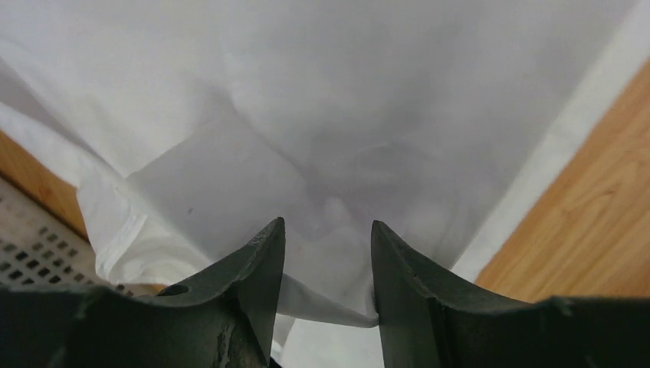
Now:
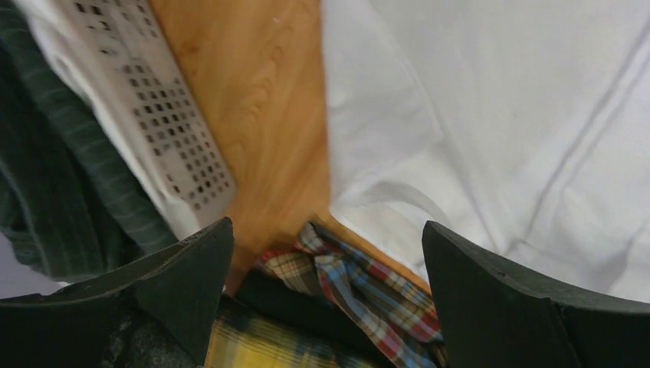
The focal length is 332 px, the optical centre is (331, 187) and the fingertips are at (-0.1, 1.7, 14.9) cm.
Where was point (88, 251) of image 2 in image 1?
out of view
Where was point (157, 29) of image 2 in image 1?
[3, 183]
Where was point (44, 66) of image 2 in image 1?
out of view
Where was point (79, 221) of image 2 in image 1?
out of view
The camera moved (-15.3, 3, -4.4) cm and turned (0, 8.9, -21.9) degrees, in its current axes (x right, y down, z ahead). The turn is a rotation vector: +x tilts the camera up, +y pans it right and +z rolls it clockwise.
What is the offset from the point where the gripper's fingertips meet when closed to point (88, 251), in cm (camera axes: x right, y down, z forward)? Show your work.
Match in image 1: out of view, so can't triangulate
Depth by eye ≈ 24.8 cm
Right of the camera ≈ -18.4 cm
Down from the camera ≈ 4.9 cm
Offset = (right, down, depth) − fingertips = (-18.4, 4.9, 24.8) − (-0.1, 1.7, 14.9) = (-18.3, 3.2, 9.9) cm
Is that point where the fingertips would close? no
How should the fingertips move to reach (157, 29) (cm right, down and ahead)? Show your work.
Match in image 1: (3, 183)
Lens distortion: small
Corrected for the turn = (3, 183) rotated by (0, -8.9, 21.9) degrees = (-85, 26)
Parallax in x = -85 − 157 = -242 px
Pixels from centre = -85 − 331 = -416 px
Depth = (focal length × move right − pixels from centre × move ahead) ÷ parallax = (332 × (-15.3) − (-416) × (-4.4)) ÷ (-242) = (-5079.6 − 1830.4) ÷ (-242) = -6910 ÷ (-242) = 28.6 cm
Right of the camera ≈ -15.2 cm
Down from the camera ≈ -13.8 cm
Offset = (right, down, depth) − fingertips = (-15.2, -13.8, 28.6) − (-0.1, 1.7, 14.9) = (-15.1, -15.5, 13.7) cm
Is that point where the fingertips would close? no
